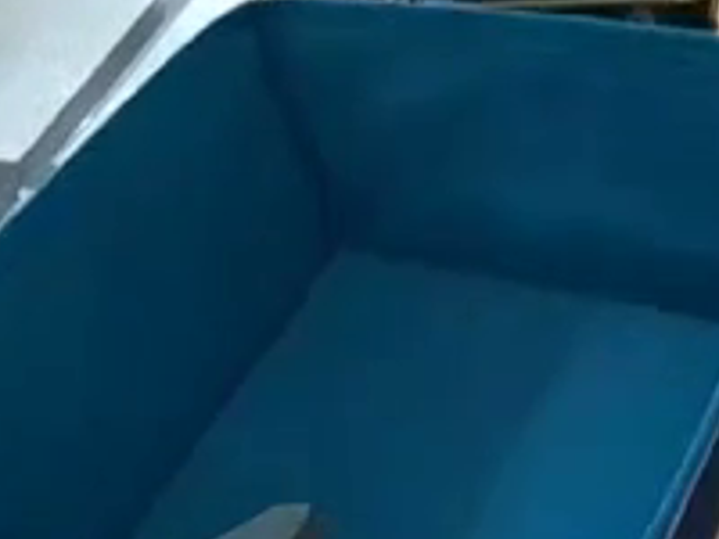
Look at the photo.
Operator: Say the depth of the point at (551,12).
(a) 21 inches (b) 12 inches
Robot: a
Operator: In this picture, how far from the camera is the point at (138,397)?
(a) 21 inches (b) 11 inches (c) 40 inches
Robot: a
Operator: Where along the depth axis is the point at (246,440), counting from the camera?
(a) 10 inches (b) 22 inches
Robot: b
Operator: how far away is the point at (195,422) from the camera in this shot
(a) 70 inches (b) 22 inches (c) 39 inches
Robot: b
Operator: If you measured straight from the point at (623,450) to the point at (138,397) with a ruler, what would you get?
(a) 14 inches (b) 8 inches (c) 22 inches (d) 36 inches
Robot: b
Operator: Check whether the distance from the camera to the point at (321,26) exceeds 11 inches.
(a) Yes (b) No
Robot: a
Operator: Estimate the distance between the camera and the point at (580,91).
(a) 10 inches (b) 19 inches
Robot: b
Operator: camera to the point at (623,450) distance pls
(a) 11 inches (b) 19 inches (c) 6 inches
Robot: b
